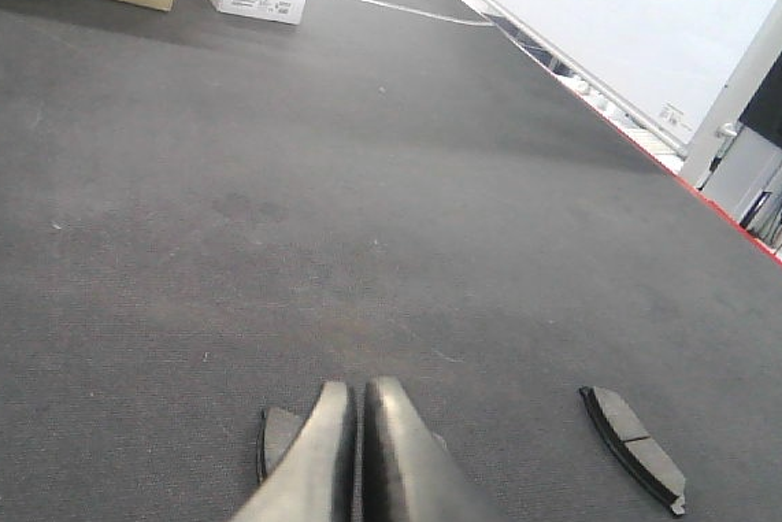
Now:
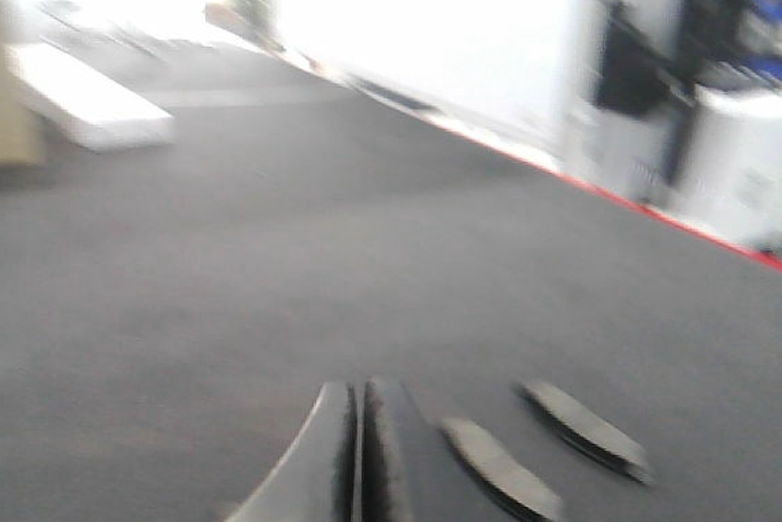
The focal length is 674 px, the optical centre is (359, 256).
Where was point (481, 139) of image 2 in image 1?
[609, 116]
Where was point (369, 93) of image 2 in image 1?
[506, 34]
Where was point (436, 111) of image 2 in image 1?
[572, 75]
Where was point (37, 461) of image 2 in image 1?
[110, 307]
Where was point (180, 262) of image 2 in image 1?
[281, 154]
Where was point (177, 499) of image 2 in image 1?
[229, 387]
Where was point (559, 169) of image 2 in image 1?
[682, 173]
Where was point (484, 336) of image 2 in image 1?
[560, 324]
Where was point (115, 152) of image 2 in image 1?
[244, 23]
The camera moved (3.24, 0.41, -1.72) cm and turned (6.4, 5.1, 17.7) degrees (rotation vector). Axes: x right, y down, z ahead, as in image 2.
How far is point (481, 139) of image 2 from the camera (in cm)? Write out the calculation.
In image 1: (609, 116)
Lens distortion: small
Without the rotation = (609, 116) rotated by (-6.4, -5.1, -17.7) degrees = (499, 138)
Shift in x = 499 - 481 = 18 px
Pixels from centre = 499 - 359 = 140 px
Depth = (focal length × move right - pixels from centre × move ahead) / shift = (674 × 3.24 - 140 × (-1.72)) / 18 = (2183.76 - (-240.8)) / 18 = 2424.56 / 18 = 134.7 cm
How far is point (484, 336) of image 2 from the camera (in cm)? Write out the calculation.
In image 1: (560, 324)
Lens distortion: small
Without the rotation = (560, 324) rotated by (-6.4, -5.1, -17.7) degrees = (521, 342)
Shift in x = 521 - 484 = 37 px
Pixels from centre = 521 - 359 = 162 px
Depth = (focal length × move right - pixels from centre × move ahead) / shift = (674 × 3.24 - 162 × (-1.72)) / 37 = (2183.76 - (-278.64)) / 37 = 2462.4 / 37 = 66.6 cm
